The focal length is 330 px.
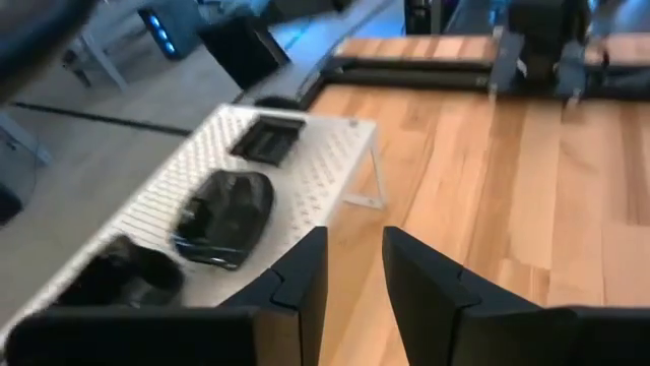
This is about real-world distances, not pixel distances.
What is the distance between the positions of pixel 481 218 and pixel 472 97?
24.2 centimetres

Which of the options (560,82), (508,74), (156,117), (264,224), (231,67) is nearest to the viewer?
(264,224)

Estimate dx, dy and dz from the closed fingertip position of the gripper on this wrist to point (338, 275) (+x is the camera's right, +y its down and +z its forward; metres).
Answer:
(0.003, 0.085, 0.277)

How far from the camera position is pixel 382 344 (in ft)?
1.069

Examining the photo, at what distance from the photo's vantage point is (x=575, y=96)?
46.3 cm

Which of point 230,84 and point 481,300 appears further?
point 230,84

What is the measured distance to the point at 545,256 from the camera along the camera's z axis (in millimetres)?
345

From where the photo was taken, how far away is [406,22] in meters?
2.193

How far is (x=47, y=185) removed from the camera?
7.017 feet

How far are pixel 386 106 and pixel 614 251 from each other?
37.1 cm

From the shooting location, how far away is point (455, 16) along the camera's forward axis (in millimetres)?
1956

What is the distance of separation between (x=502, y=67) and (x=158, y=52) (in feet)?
11.742

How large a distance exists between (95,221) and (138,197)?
1822mm

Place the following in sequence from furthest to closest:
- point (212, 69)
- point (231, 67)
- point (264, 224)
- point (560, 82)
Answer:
point (212, 69), point (560, 82), point (231, 67), point (264, 224)

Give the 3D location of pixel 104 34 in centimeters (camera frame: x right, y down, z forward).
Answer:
(-187.5, -127.9, 273.6)

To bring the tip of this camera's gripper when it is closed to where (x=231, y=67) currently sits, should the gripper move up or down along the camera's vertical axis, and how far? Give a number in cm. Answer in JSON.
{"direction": "up", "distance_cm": 12.0}

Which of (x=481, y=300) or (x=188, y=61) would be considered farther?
(x=188, y=61)

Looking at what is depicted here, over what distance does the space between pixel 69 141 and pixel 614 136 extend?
3108 mm

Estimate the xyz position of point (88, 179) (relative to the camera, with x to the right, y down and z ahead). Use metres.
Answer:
(-1.519, -0.044, 2.077)

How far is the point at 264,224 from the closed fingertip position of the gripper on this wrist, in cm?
15.4

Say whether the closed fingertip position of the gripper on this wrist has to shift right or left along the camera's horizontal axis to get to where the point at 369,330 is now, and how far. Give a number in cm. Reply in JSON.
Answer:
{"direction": "right", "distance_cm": 3.3}

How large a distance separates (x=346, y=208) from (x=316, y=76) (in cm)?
32.8

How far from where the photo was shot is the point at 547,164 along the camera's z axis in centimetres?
42.0

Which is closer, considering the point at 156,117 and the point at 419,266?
the point at 419,266

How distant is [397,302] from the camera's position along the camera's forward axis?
91 millimetres

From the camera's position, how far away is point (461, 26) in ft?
6.424

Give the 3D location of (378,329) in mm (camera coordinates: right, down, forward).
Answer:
(52, 147, 336)
